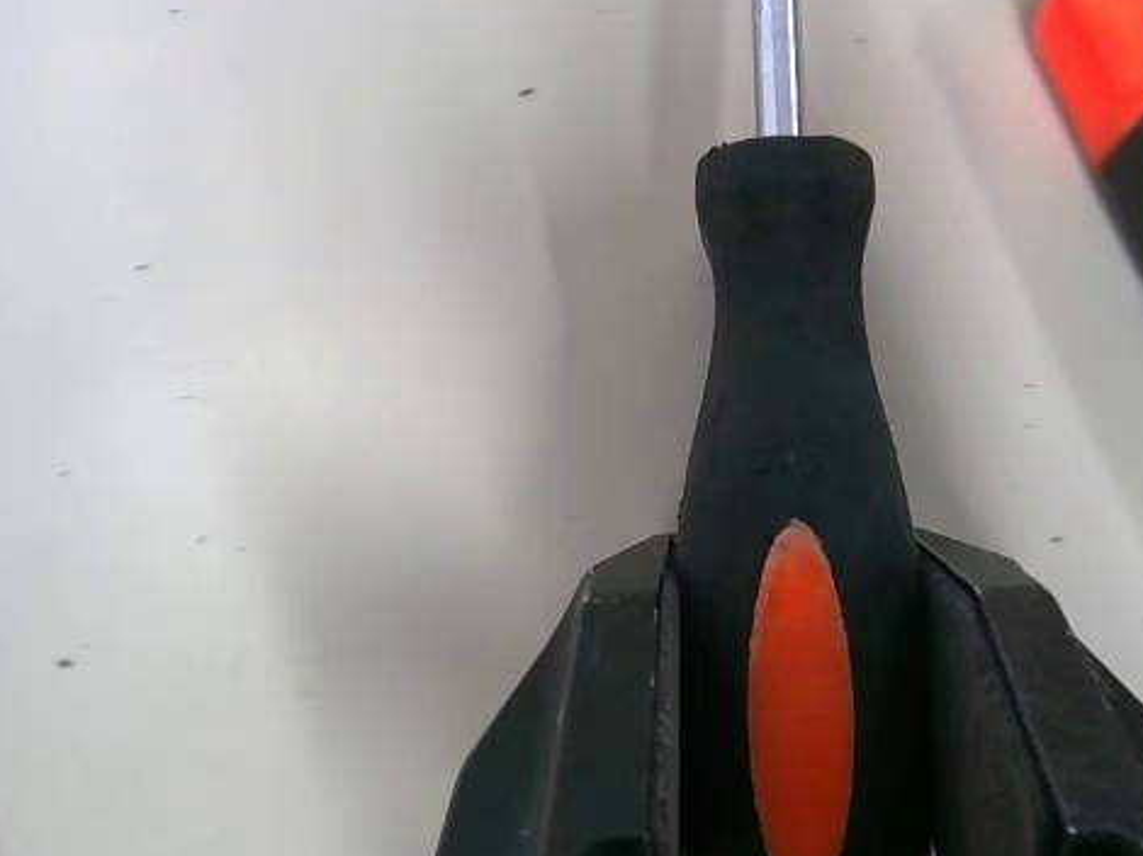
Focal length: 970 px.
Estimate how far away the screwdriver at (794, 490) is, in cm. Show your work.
Physical size ≈ 1.9 cm
Edges: (684, 494), (903, 488)
Apparent size = √((903 − 684)² + (494 − 488)²) = 219 px
Depth = focal length × physical size / apparent size = 970 × 1.9 / 219 = 8.4 cm
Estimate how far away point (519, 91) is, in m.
0.111
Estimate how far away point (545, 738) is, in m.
0.065
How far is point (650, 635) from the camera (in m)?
0.069
